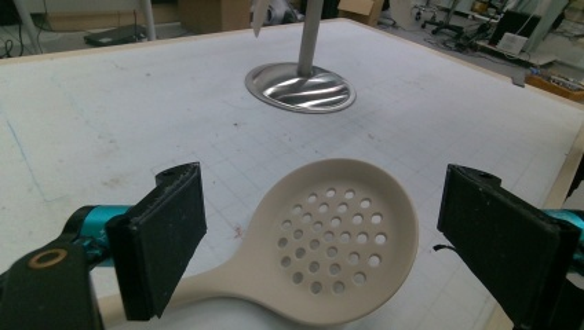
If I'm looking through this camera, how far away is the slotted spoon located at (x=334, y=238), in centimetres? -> 18.2 centimetres.
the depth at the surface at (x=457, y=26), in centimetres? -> 336.6 centimetres.
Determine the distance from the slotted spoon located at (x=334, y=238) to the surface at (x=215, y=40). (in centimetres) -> 43.5 centimetres.
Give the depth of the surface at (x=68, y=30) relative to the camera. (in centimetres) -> 206.7 centimetres.
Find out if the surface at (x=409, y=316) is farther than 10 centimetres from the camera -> Yes.
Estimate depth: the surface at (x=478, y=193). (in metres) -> 0.080 metres.
